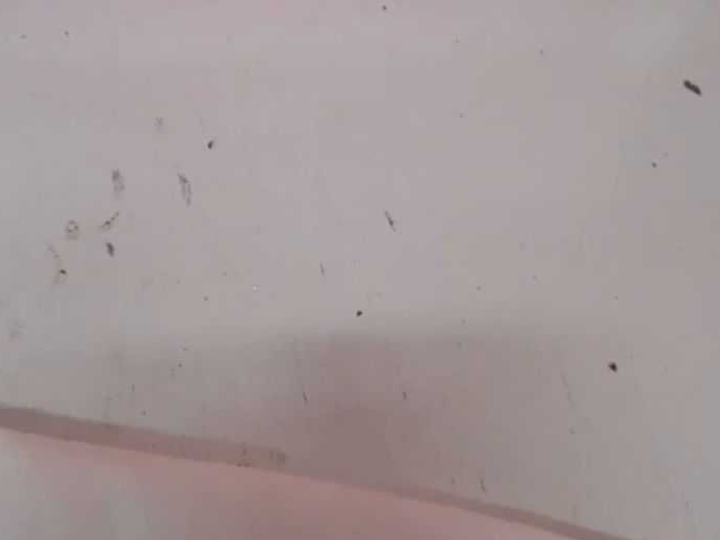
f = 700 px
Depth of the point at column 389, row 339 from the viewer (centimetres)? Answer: 22.8
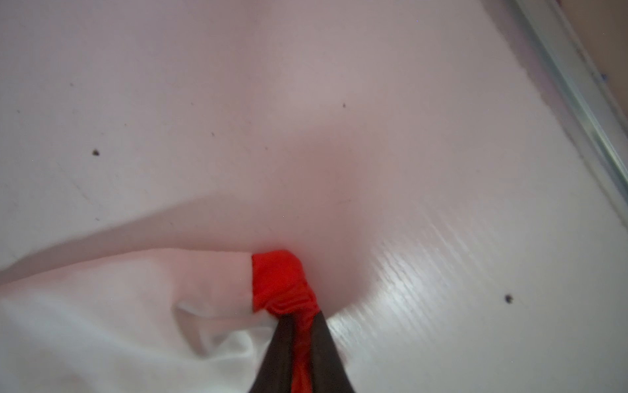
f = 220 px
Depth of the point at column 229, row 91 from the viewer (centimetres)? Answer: 8.4
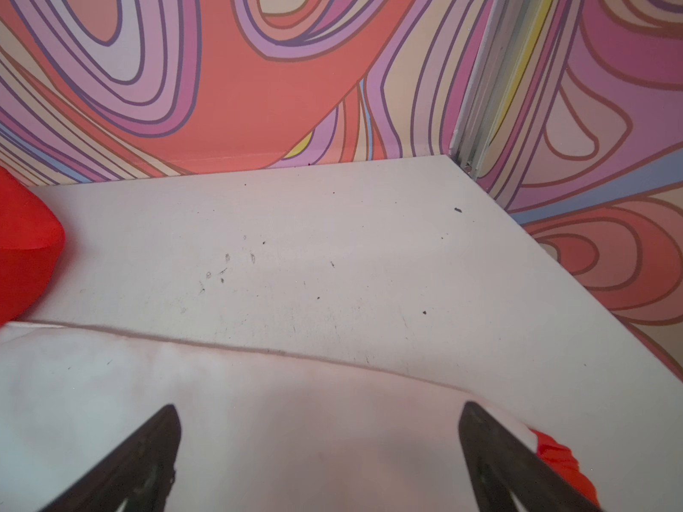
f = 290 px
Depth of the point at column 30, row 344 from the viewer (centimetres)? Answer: 18.5
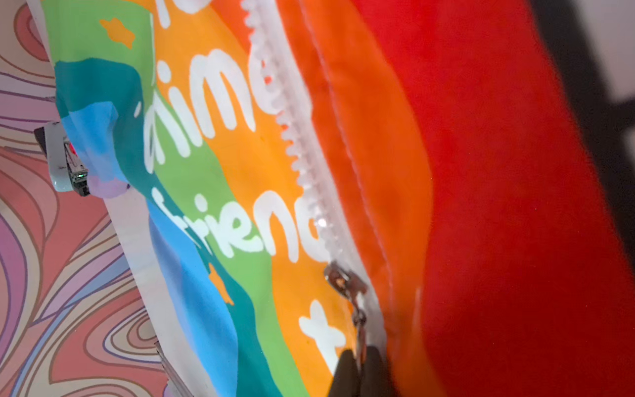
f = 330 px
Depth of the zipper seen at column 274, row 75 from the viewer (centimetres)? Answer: 8.4
